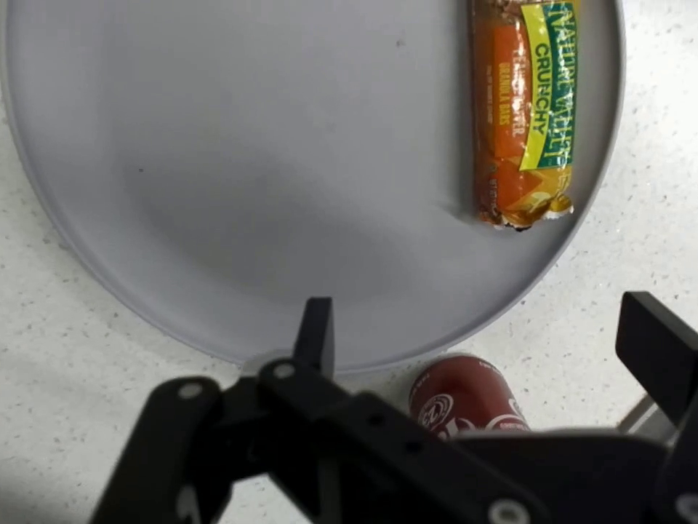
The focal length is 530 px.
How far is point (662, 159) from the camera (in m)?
0.27
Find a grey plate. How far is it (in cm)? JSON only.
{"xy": [241, 129], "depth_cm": 24.4}
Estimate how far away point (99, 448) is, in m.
0.30
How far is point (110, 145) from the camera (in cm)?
24.2
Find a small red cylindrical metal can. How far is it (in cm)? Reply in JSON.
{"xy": [463, 401], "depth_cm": 25.6}
